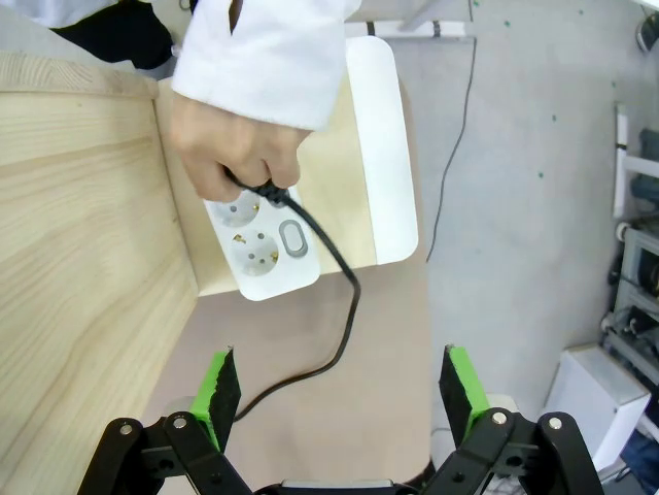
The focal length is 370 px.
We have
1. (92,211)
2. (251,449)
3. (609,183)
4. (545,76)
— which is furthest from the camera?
(609,183)

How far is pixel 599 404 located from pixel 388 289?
1606mm

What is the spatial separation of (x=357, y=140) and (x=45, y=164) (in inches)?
9.23

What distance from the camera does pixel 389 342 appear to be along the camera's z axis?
432mm

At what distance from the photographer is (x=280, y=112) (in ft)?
0.576

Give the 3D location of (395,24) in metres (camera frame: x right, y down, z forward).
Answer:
(0.220, -0.772, 1.073)

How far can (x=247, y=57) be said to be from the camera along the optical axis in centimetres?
15.4

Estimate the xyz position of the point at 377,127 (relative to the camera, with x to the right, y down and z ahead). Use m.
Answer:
(0.040, -0.107, 0.299)

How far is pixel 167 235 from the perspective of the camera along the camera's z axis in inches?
10.91

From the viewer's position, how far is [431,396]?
1.529 ft

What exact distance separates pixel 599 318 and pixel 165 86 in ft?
6.747

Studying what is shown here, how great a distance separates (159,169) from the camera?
0.278 m

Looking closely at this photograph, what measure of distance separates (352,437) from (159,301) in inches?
14.14

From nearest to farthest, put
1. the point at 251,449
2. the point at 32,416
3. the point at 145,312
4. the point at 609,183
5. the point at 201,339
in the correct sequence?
the point at 32,416
the point at 145,312
the point at 201,339
the point at 251,449
the point at 609,183

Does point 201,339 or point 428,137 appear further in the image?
point 428,137

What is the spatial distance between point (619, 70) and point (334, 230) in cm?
174.2

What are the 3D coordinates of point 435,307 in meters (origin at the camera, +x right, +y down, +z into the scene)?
(0.424, 0.210, 1.464)

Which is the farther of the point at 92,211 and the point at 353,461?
the point at 353,461

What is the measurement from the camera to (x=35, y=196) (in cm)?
12.6

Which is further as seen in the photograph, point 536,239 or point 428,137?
point 536,239

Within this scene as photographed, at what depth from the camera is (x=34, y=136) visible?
125 millimetres

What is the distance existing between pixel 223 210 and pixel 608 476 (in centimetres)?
356.1

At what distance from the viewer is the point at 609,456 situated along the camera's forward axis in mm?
1285
